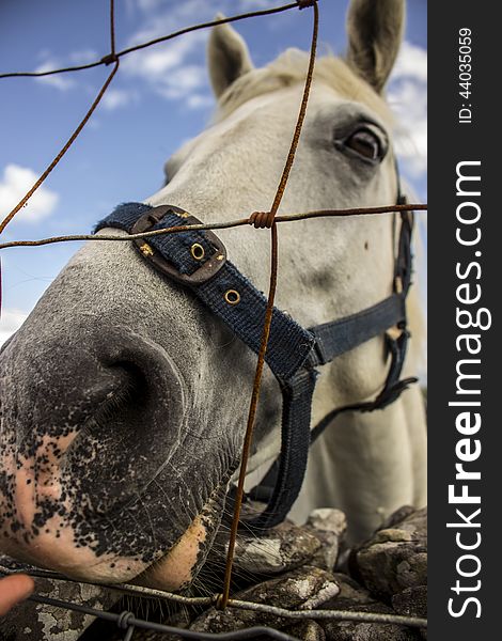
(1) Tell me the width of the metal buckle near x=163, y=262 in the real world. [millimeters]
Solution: 43 mm
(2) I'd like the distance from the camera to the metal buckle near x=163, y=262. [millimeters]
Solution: 540 mm
